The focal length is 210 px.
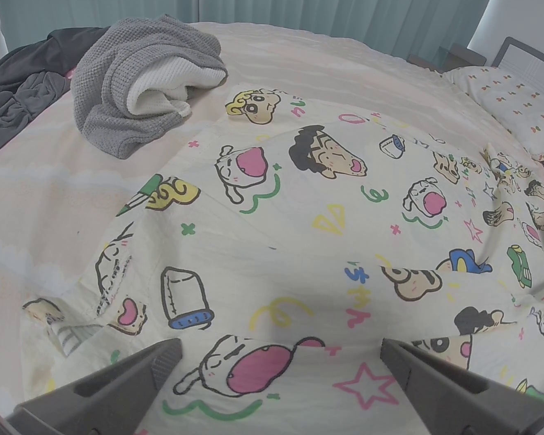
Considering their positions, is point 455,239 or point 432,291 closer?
point 432,291

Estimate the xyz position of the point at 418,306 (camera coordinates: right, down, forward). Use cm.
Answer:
(6.9, 4.1, 8.2)

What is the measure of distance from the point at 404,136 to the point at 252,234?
197 mm

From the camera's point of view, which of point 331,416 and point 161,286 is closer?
point 331,416

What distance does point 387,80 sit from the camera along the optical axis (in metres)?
0.35

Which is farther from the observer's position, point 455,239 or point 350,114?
point 350,114

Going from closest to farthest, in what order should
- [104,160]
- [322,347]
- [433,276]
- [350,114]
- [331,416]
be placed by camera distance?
[331,416] → [322,347] → [433,276] → [104,160] → [350,114]

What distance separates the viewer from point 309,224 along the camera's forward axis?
0.388 feet

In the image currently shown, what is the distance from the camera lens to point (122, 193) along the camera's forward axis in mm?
127

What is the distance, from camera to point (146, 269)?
3.32 inches

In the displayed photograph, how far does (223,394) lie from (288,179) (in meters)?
0.12

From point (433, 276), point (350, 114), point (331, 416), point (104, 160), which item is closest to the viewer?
point (331, 416)

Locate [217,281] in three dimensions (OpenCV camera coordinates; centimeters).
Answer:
(-2.4, 2.7, 8.8)

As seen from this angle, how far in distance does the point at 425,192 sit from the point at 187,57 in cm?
24.9

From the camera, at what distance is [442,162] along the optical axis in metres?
0.18

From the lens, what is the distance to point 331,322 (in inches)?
3.08

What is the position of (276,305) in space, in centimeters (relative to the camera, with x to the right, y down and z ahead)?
(0.2, 3.6, 8.3)

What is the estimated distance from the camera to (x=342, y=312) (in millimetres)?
81

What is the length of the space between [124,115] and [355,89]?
31.4 cm

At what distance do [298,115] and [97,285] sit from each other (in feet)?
0.59

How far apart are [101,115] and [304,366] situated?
23.4cm

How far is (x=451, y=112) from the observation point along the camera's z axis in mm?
336

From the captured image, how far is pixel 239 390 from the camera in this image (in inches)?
2.36
